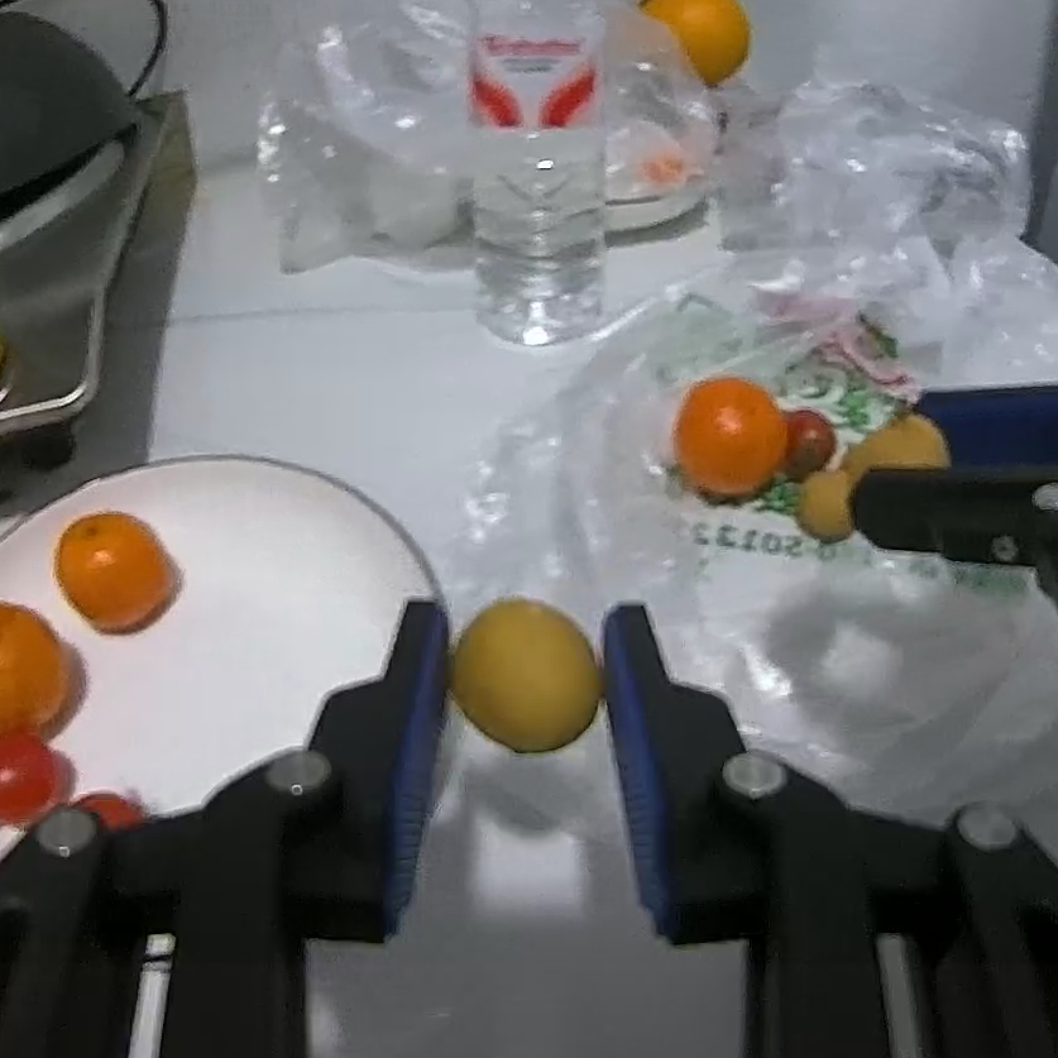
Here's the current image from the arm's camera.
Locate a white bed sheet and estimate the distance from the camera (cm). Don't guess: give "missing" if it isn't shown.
missing
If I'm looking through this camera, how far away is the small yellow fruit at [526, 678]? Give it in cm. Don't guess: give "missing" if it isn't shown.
By my estimate, the small yellow fruit at [526, 678] is 11.4 cm from the camera.
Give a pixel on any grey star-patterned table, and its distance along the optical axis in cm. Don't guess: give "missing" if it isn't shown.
missing
